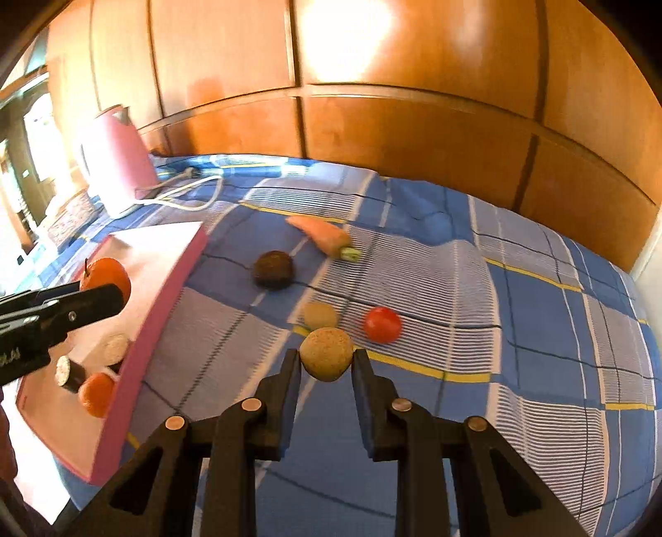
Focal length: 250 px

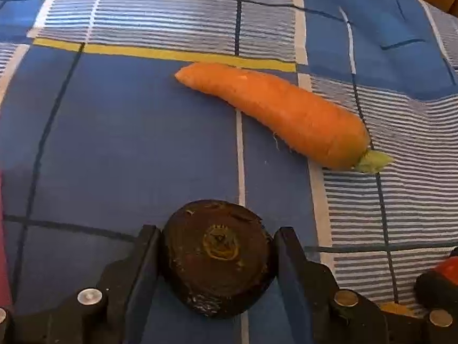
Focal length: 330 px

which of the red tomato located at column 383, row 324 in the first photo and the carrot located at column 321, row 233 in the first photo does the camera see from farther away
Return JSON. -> {"result": "carrot"}
